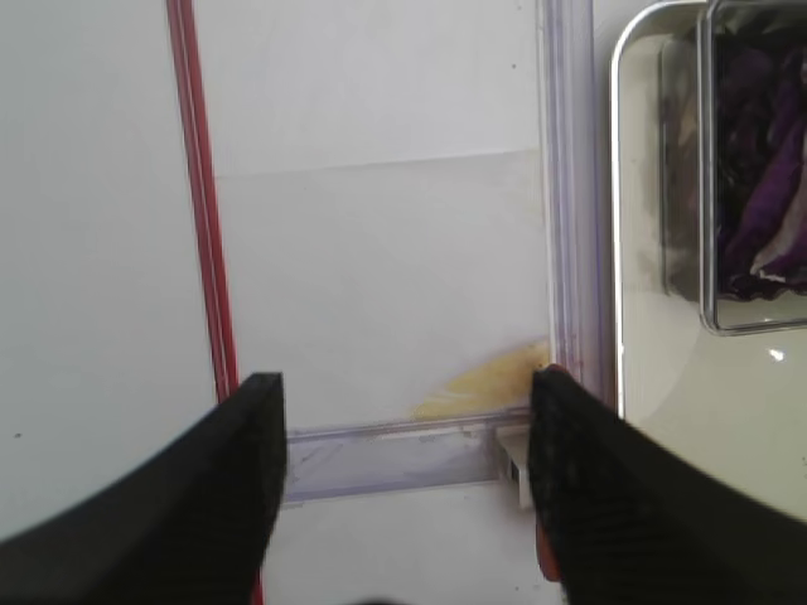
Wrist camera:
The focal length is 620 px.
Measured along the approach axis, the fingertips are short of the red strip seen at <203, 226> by 17.2cm.
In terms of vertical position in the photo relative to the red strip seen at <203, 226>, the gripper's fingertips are further down.
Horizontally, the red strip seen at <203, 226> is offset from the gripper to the left.
